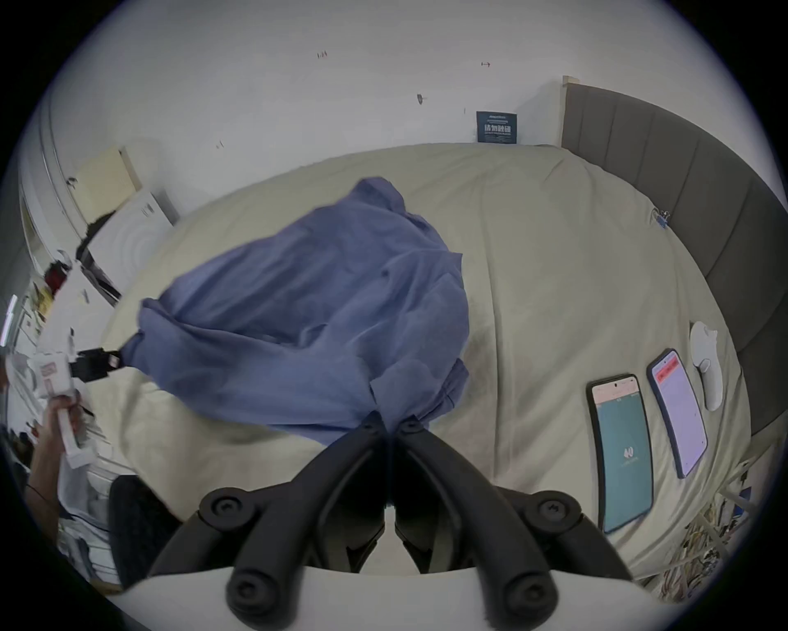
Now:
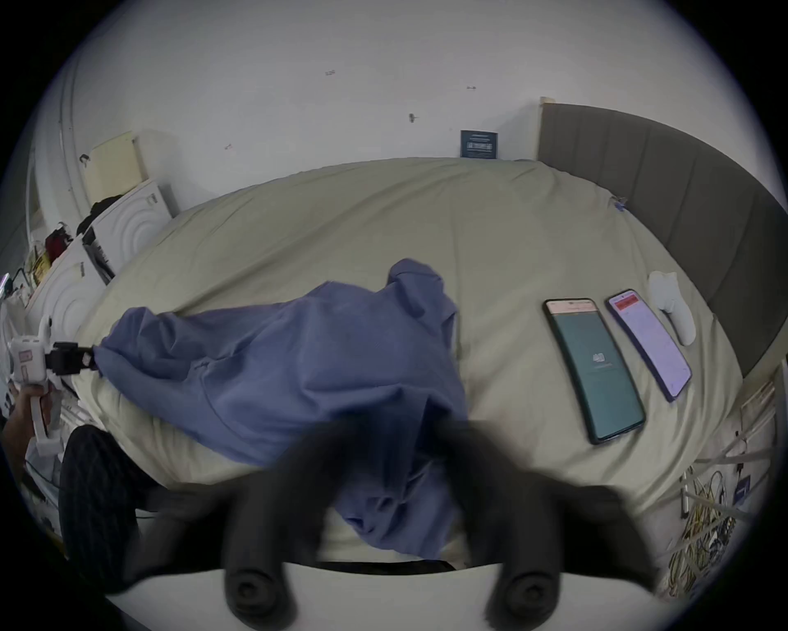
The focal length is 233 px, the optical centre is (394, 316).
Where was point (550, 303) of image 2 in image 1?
[595, 389]
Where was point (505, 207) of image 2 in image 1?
[544, 229]
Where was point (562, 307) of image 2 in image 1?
[607, 393]
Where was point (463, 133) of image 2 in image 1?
[479, 115]
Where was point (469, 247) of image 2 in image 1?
[510, 303]
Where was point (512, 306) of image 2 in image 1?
[556, 396]
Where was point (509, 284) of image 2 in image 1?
[555, 362]
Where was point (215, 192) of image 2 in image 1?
[213, 194]
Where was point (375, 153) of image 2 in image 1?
[382, 141]
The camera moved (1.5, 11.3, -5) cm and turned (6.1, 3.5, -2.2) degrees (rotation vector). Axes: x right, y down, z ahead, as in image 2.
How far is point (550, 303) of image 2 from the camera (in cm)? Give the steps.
Same point in image 1: (595, 389)
Lens distortion: too large to triangulate
Estimated depth ≈ 22.4 cm
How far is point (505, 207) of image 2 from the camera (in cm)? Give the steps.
Same point in image 1: (544, 229)
Lens distortion: too large to triangulate
Estimated depth ≈ 38.6 cm
